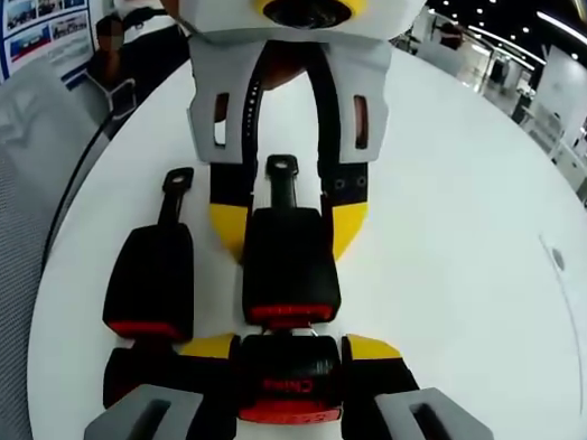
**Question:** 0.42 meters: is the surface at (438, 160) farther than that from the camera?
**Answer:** Nope.

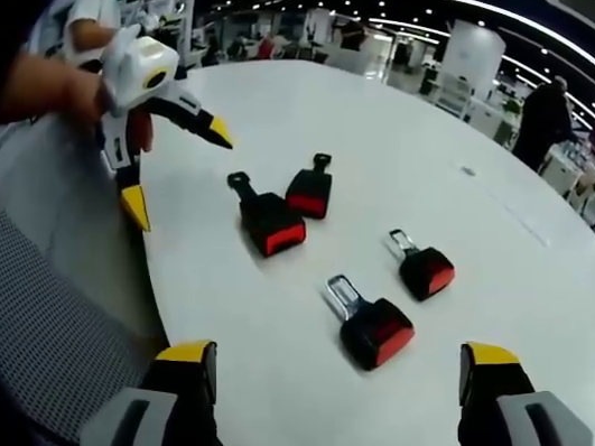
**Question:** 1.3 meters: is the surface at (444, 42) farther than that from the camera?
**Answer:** Yep.

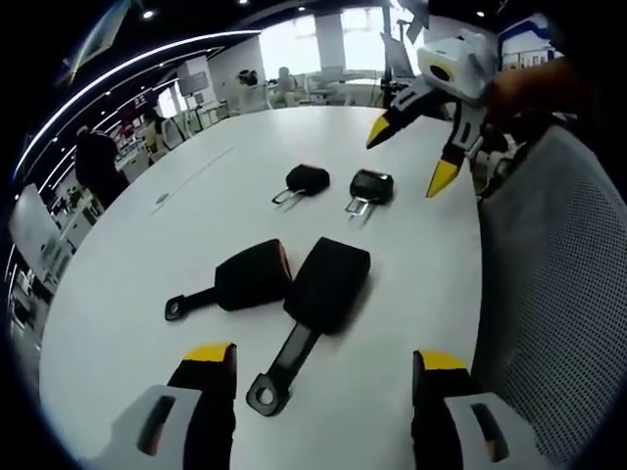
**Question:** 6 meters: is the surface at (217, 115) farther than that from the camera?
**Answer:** Nope.

